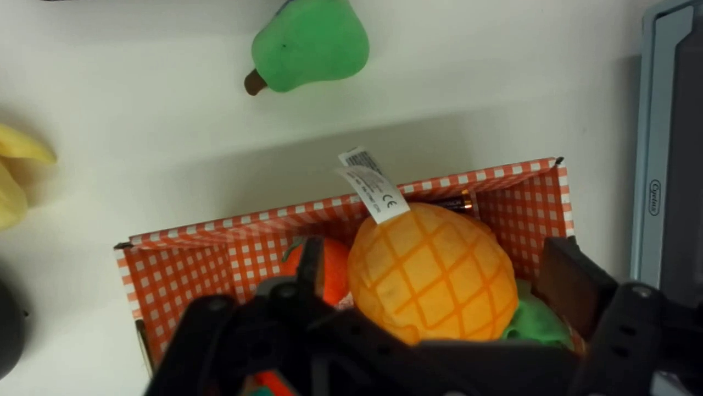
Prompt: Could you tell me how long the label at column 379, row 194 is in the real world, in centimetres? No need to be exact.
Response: 3cm

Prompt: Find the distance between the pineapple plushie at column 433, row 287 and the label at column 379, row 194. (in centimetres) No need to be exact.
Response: 5cm

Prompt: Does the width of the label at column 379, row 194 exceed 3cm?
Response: no

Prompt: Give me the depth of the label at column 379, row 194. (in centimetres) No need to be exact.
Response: 21cm

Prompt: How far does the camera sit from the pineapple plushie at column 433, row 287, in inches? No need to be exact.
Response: 8in

